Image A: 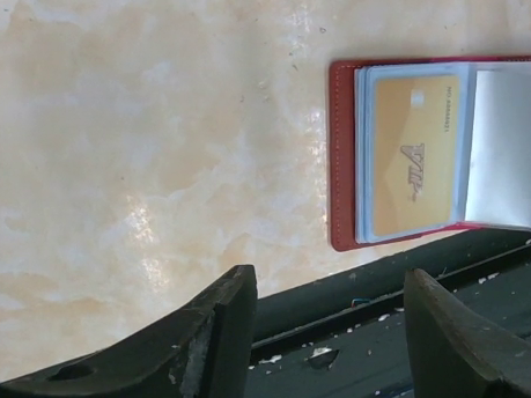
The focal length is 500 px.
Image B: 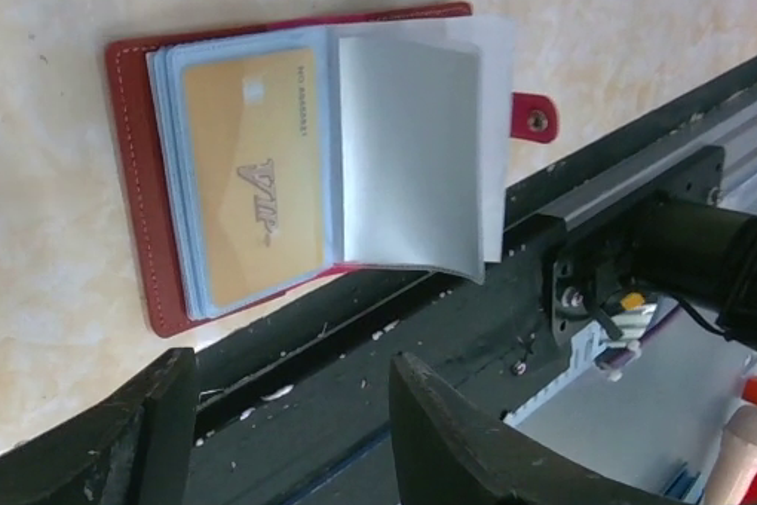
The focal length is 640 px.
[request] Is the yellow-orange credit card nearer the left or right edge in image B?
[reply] Left
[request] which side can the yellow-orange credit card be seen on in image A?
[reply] Right
